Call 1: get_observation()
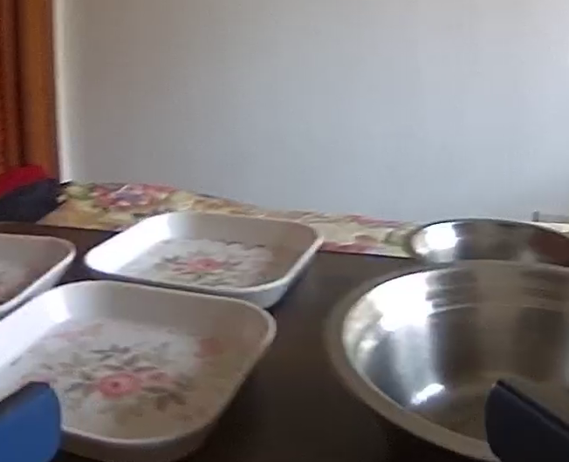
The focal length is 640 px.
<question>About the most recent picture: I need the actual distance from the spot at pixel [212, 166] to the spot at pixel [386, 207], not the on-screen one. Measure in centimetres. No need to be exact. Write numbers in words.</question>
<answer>sixty-two centimetres</answer>
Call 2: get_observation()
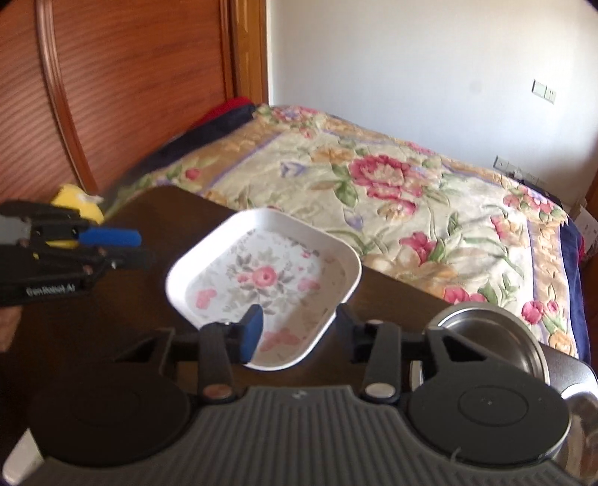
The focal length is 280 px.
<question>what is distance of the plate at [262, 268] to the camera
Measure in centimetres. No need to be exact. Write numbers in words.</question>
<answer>twenty-four centimetres</answer>
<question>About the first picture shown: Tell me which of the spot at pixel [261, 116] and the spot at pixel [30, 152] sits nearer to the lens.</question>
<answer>the spot at pixel [30, 152]</answer>
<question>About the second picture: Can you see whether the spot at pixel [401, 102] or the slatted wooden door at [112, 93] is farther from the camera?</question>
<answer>the spot at pixel [401, 102]</answer>
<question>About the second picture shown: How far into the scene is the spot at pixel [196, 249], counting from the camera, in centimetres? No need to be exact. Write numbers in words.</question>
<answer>twenty-two centimetres</answer>
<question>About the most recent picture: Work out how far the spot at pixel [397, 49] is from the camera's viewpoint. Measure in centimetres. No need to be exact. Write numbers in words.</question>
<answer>one hundred twenty-six centimetres</answer>
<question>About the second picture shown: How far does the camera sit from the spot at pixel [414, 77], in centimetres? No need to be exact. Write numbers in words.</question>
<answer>one hundred thirty-three centimetres</answer>
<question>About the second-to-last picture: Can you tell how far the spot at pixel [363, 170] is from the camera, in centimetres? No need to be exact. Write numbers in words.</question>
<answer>two hundred fourteen centimetres</answer>
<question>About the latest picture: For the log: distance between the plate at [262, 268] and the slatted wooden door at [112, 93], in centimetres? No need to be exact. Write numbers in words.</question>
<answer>seventy-six centimetres</answer>
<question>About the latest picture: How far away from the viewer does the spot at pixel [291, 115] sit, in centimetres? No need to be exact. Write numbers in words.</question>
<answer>one hundred eight centimetres</answer>
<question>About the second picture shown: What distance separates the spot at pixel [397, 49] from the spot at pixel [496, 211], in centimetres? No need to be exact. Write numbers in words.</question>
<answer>one hundred eighteen centimetres</answer>
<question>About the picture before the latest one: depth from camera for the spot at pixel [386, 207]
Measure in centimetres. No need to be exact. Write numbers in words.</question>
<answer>two hundred fifteen centimetres</answer>
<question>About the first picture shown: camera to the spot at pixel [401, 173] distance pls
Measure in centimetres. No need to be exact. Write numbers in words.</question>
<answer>two hundred eleven centimetres</answer>
